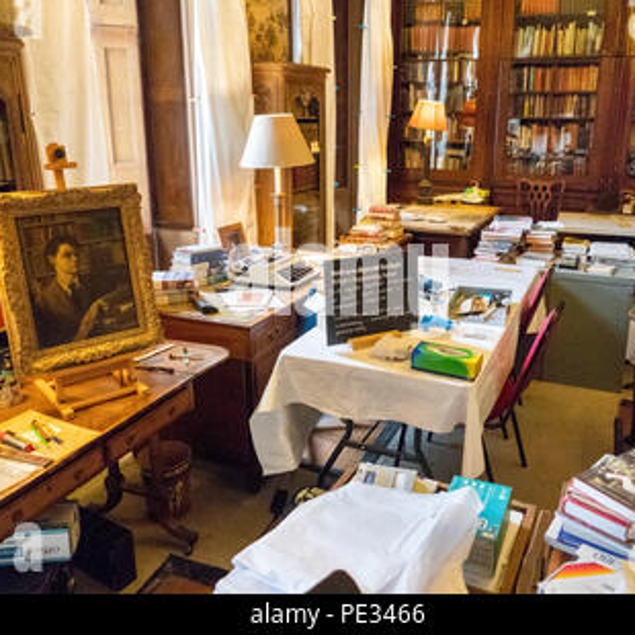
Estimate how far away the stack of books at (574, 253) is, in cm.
397.2
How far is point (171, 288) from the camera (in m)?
2.88
